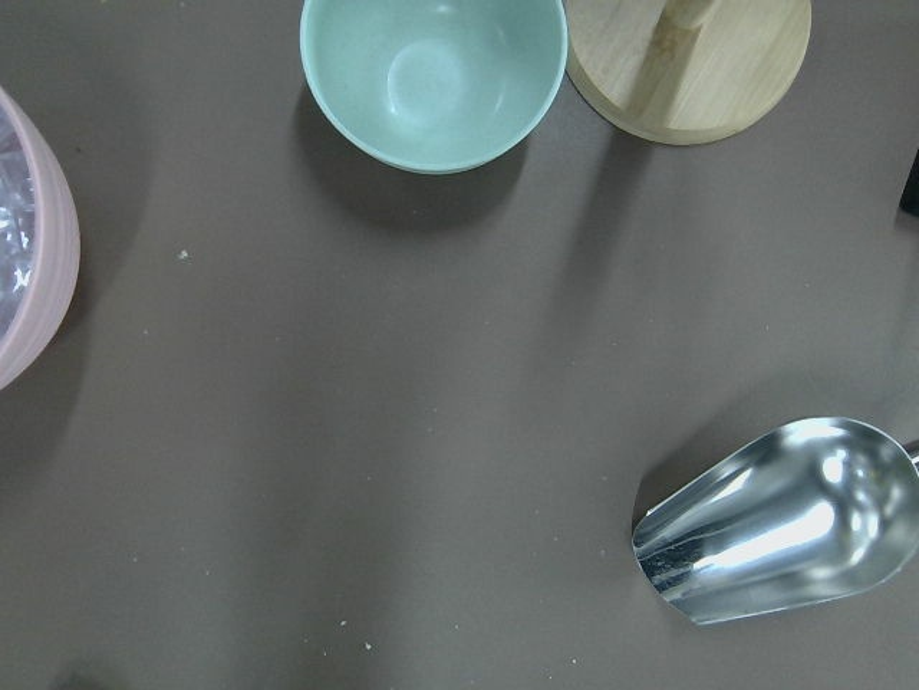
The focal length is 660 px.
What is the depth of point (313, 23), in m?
0.34
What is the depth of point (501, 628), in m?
0.38
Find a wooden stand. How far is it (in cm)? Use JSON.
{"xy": [689, 74], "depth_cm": 38.2}
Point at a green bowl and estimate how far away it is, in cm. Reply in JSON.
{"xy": [432, 74], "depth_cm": 37.9}
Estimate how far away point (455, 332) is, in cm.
38.3
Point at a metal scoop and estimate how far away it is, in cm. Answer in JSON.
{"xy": [783, 522], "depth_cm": 36.5}
